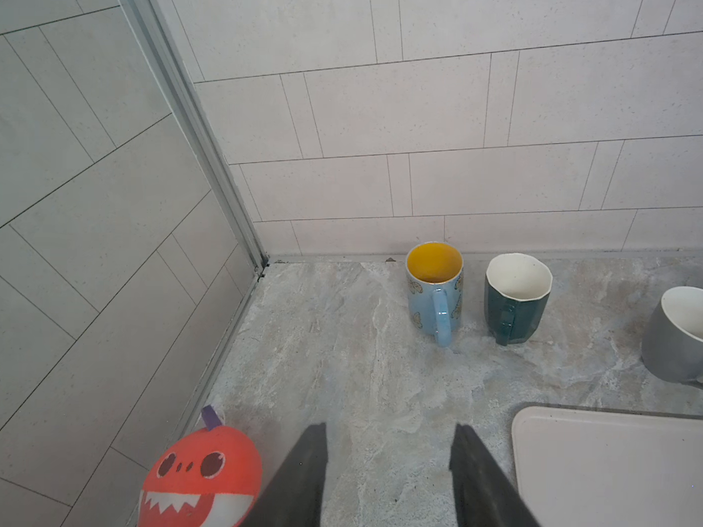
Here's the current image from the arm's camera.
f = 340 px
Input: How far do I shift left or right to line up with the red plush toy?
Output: 18.0 cm left
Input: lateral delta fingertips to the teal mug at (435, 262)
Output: 8.0 cm right
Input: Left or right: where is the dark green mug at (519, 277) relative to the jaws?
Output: Right
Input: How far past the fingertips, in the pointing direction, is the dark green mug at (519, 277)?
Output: 35.0 cm
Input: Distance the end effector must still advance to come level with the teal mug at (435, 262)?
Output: 39.2 cm
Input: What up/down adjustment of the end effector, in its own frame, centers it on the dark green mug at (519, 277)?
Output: 16.5 cm down
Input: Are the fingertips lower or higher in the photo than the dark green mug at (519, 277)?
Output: Lower
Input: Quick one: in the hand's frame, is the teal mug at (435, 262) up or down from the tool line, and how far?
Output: 16.5 cm down
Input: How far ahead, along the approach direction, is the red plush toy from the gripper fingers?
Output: 13.9 cm
